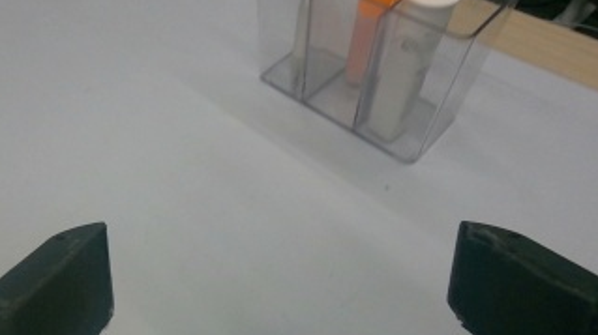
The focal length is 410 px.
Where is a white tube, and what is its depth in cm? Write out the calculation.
Position in the image: (415, 49)
Endpoints: (386, 50), (428, 68)
Size in pixels = sqrt((428 - 386)**2 + (68 - 50)**2) = 46 px
True size ~ 2.2 cm
Depth = focal length * true size / size in pixels = 410 * 2.2 / 46 = 19.6 cm
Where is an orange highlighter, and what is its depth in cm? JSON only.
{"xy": [360, 40], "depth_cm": 21.5}
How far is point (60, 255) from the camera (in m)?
0.079
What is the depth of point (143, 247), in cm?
22.5
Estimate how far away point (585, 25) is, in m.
1.300
